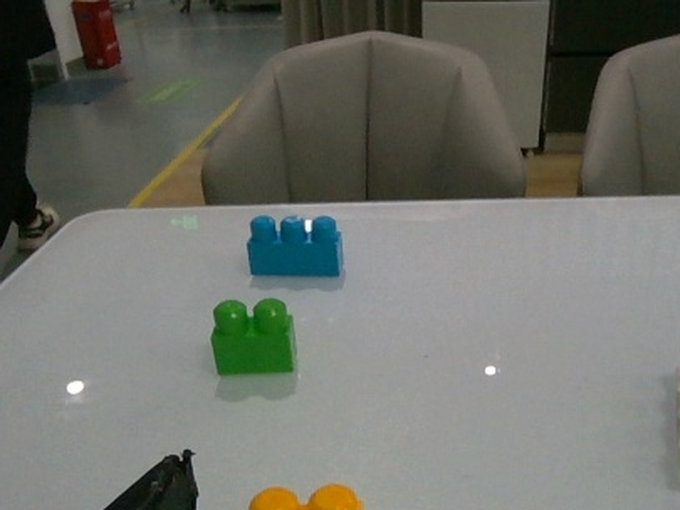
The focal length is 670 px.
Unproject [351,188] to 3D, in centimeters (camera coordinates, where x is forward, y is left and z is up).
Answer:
(103.4, -2.0, 10.0)

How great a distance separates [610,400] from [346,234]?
40.9cm

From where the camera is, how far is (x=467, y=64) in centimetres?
101.8

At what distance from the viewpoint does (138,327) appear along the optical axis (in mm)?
647

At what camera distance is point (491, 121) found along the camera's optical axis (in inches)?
38.55

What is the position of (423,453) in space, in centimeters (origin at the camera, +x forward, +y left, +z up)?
(46.1, -5.9, -14.0)

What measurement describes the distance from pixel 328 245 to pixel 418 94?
419mm

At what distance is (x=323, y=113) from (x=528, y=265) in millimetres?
438

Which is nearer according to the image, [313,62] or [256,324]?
[256,324]

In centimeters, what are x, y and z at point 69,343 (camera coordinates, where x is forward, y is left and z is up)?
(63.2, 24.9, -8.2)

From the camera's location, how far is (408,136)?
102.2 centimetres

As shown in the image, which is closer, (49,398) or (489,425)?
(489,425)

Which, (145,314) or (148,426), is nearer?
(148,426)

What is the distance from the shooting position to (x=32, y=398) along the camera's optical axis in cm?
55.8

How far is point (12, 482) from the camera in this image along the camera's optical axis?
0.470 metres

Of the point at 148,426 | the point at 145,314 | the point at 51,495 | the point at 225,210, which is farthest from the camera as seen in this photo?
the point at 225,210

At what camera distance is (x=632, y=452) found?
44.4 centimetres

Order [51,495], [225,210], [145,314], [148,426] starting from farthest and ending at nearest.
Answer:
[225,210]
[145,314]
[148,426]
[51,495]

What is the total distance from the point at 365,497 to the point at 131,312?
1.145ft

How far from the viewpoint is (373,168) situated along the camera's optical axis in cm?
103.3

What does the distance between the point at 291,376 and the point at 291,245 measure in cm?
17.6

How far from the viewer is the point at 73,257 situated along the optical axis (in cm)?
81.1

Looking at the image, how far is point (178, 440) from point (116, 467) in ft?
0.150
